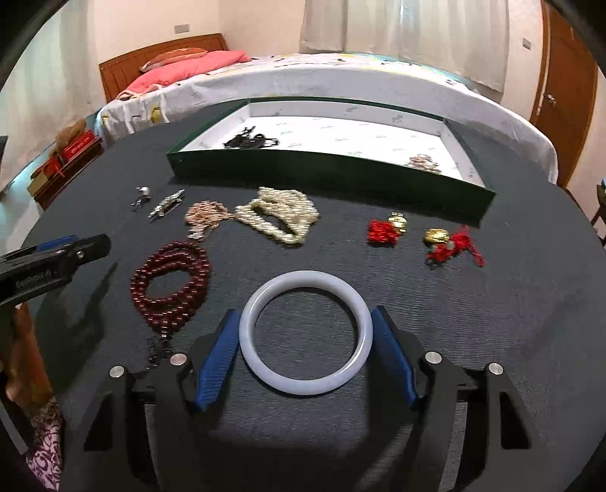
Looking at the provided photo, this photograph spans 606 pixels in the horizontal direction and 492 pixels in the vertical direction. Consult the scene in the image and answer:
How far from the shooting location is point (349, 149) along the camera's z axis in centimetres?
24.7

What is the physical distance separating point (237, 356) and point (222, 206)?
13.0 centimetres

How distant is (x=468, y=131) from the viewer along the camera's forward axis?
369 millimetres

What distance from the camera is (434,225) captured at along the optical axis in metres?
0.17

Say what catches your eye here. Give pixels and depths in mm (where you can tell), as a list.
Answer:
- green box [330,174]: 184 mm
- white jade-like bangle [303,386]
- patterned sleeve [46,454]

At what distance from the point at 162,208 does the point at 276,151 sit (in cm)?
12.0

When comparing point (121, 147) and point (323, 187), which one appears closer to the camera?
point (323, 187)

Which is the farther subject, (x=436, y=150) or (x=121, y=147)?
(x=121, y=147)

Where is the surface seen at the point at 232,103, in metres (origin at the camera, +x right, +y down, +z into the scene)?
(-0.197, -0.401, 0.506)

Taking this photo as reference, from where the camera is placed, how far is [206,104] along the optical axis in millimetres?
599

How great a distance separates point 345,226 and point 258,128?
23.9cm

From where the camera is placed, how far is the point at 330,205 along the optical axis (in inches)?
7.25

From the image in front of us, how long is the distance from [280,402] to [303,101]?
384 millimetres

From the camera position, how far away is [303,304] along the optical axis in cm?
13.1

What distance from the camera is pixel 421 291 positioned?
131 millimetres

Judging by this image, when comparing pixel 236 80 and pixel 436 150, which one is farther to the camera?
pixel 236 80

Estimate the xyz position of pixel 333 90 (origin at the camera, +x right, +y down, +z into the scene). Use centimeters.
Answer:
(6.9, -41.1, 47.7)

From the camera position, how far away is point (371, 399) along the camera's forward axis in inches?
3.72
